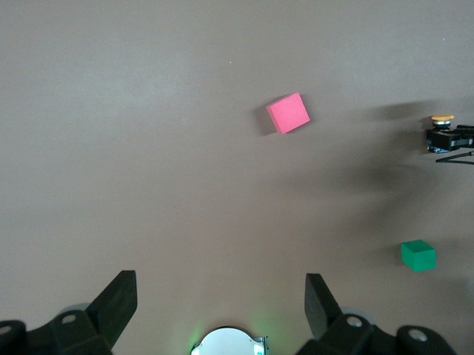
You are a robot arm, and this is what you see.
Comparing how far the pink cube at column 289, row 114 and the green cube at column 418, row 254 are from the camera, the farther is the green cube.
The physical width of the pink cube at column 289, row 114 comes out to 0.064 meters.
Measured point to point, the pink cube at column 289, row 114 and the green cube at column 418, row 254 are 0.437 meters apart.
